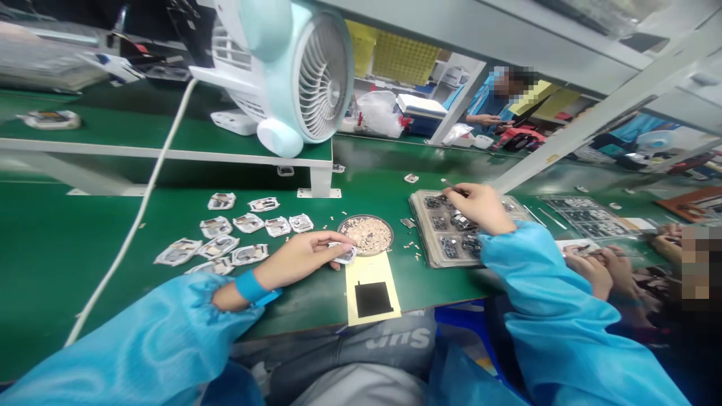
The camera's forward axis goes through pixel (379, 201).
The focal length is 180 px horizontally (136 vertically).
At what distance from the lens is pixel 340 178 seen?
903mm

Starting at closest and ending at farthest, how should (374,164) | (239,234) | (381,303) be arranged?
(381,303), (239,234), (374,164)

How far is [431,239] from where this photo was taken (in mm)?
353

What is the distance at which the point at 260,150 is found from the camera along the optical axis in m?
0.307

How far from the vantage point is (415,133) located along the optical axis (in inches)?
31.30

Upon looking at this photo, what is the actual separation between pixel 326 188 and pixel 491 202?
0.322 meters

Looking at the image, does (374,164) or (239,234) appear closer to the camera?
(239,234)

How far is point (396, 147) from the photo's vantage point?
0.818 m

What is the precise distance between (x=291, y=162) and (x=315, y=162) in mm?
40

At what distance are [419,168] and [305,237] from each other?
904mm

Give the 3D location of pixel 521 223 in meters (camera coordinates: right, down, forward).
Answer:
(0.244, 0.049, 0.301)

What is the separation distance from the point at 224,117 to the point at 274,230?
27.0cm

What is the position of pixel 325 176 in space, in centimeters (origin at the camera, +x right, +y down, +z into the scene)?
(-10.9, -6.7, 35.2)

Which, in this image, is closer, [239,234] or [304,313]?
[304,313]

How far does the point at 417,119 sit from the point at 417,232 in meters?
0.702

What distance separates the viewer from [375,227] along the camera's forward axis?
38.4cm

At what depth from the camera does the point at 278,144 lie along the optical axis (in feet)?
0.800

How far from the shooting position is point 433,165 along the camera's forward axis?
1.002 meters

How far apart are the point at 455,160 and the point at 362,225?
88.6 centimetres

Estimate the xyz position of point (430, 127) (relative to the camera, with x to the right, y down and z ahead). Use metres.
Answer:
(0.237, -0.457, 0.819)

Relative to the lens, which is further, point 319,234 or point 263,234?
point 263,234

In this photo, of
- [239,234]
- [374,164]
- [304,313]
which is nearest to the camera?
[304,313]

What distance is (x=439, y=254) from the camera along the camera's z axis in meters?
0.327
